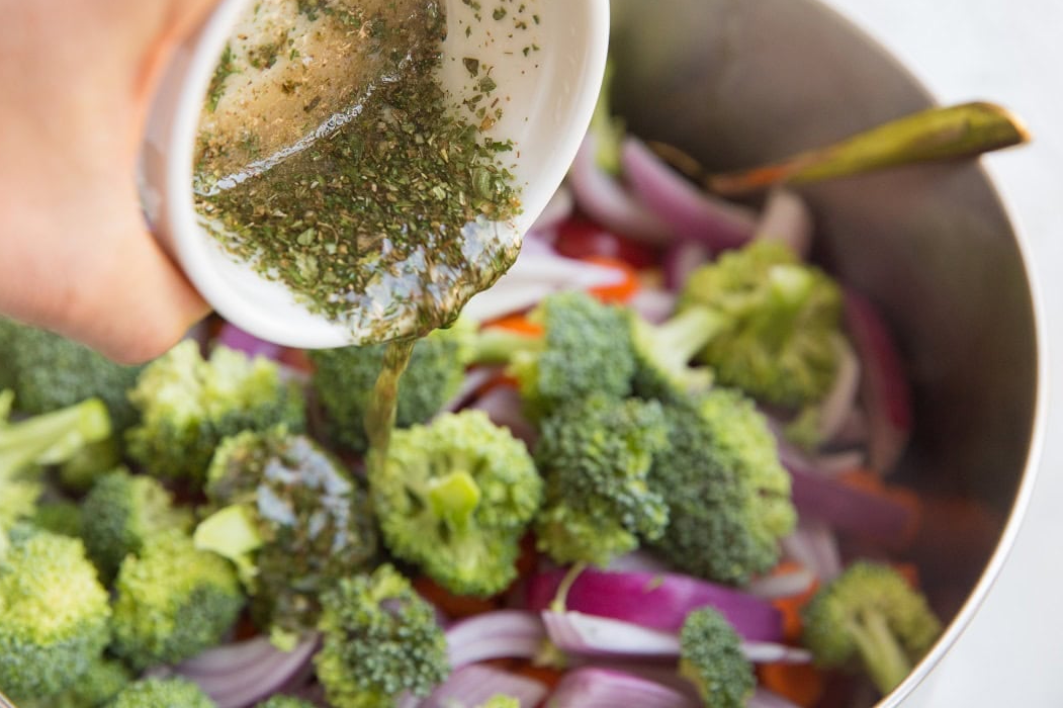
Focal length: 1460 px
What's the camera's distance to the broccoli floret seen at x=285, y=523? approximately 31.9 cm
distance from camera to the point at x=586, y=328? approximately 34.7 cm
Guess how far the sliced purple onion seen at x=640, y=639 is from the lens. approximately 32.8 cm
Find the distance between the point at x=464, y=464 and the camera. approximately 32.6 cm
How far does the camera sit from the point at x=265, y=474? approximately 32.0 cm
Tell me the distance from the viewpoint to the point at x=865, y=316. approximately 38.4 cm
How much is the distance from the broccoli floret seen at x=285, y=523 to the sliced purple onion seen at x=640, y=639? approximately 8.4 cm
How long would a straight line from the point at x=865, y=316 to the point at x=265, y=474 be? approximately 16.6 cm
